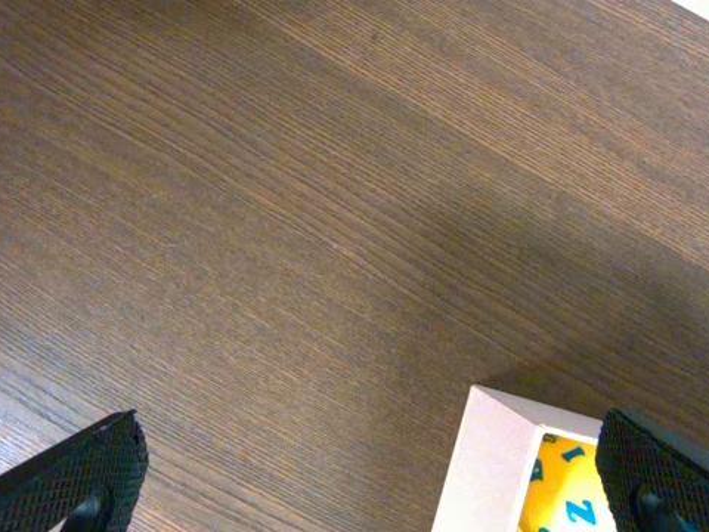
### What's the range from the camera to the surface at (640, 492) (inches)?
about 3.1 inches

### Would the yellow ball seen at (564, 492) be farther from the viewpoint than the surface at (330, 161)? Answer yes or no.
no

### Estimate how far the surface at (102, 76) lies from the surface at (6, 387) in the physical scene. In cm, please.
about 19.3 centimeters

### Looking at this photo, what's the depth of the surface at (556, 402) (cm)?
about 27.7 centimeters

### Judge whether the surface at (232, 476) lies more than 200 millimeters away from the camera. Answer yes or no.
yes

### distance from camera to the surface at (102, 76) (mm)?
about 301 millimeters

